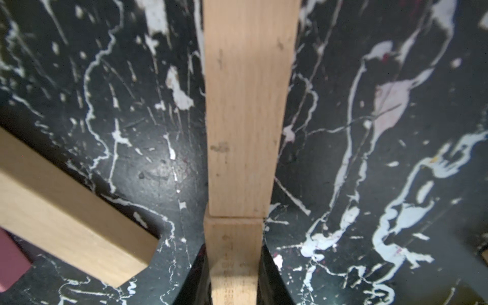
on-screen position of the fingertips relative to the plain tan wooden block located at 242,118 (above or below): below
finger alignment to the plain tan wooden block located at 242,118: right by 0.1 cm, then up by 7.3 cm
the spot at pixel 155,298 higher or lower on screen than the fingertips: lower
